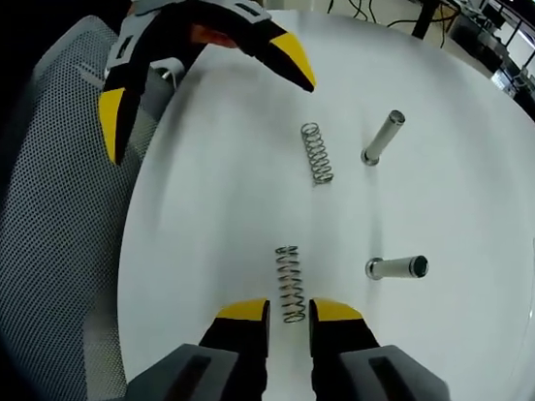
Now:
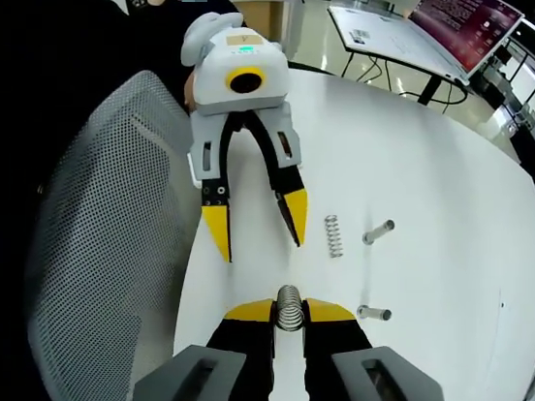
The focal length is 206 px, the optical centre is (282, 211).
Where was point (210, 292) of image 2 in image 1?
[153, 248]
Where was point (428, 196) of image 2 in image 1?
[441, 118]
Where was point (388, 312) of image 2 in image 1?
[421, 260]
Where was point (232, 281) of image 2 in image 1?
[177, 231]
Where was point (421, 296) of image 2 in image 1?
[454, 244]
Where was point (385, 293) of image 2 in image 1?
[406, 239]
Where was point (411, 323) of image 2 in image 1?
[445, 285]
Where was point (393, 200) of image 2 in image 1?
hidden
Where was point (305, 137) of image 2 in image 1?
hidden
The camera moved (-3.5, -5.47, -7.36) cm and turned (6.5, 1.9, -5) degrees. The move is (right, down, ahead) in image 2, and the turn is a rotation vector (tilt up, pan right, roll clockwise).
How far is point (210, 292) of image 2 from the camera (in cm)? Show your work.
Match in image 1: (153, 248)
Lens distortion: too large to triangulate
Depth ≈ 21.4 cm
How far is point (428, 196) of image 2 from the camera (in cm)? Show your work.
Match in image 1: (441, 118)
Lens distortion: too large to triangulate
Depth ≈ 27.6 cm
